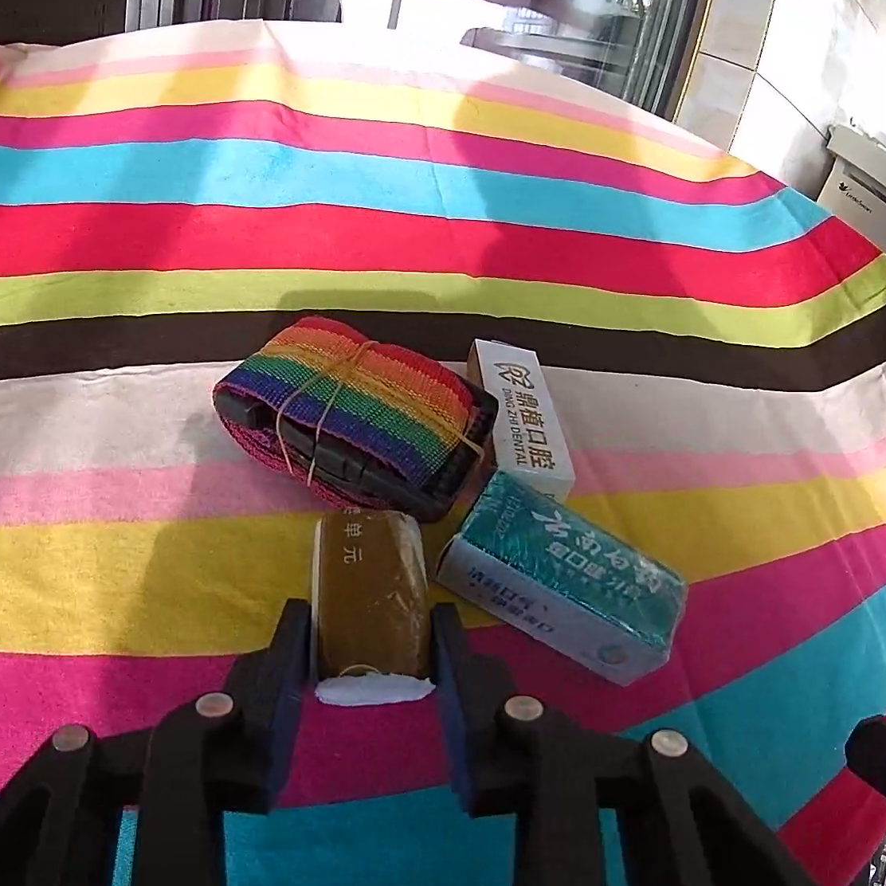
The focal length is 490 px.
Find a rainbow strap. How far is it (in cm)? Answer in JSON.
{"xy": [356, 393], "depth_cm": 13.8}
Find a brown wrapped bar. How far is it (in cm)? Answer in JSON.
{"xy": [371, 604], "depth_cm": 10.6}
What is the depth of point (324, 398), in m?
0.135
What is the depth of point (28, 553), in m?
0.124
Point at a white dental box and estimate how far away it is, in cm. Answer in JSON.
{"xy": [519, 416], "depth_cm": 16.9}
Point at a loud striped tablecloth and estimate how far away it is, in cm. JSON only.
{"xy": [524, 190], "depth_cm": 31.3}
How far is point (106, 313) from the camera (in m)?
0.203
